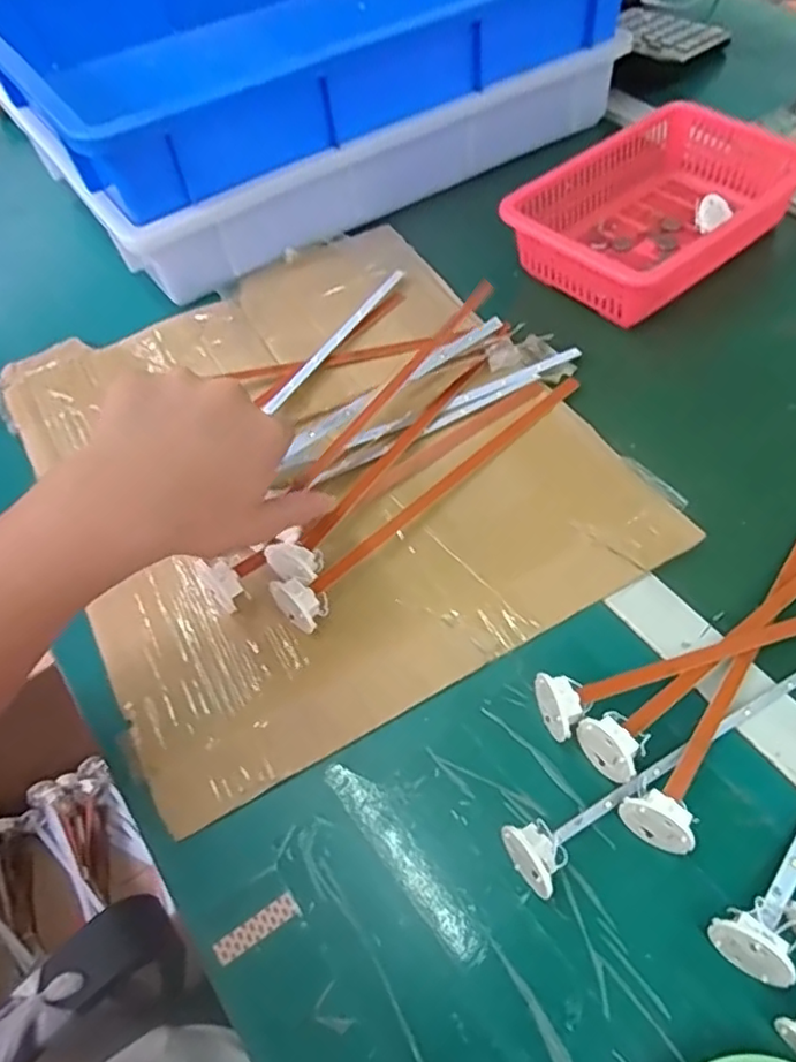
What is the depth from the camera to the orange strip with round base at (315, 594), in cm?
47.6
